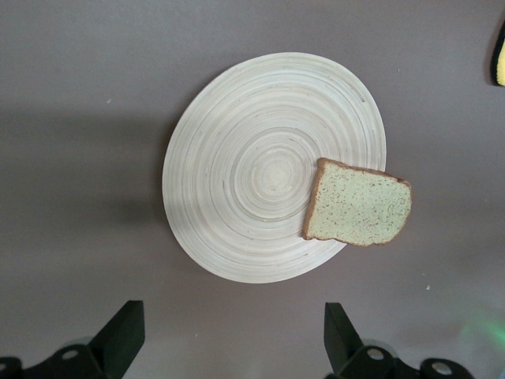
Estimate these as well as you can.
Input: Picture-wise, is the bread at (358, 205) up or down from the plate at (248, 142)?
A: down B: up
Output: A
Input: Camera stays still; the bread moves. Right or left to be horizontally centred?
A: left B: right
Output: A
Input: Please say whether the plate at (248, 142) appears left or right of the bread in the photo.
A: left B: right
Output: A
